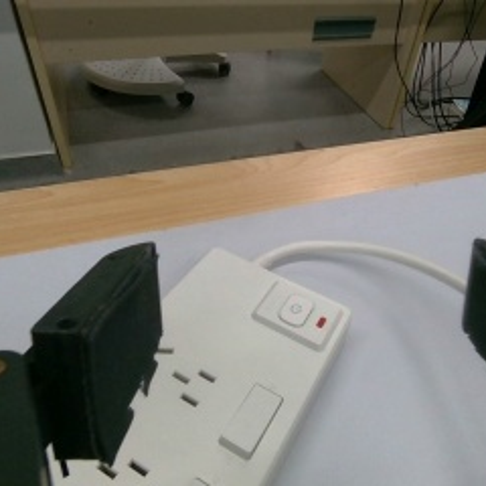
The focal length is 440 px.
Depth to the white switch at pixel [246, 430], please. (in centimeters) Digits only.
17.4
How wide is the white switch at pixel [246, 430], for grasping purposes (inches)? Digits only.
0.6
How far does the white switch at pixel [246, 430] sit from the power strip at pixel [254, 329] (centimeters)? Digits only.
5.0
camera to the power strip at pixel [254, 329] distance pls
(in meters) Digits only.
0.211
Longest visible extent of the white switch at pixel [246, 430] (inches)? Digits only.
1.1
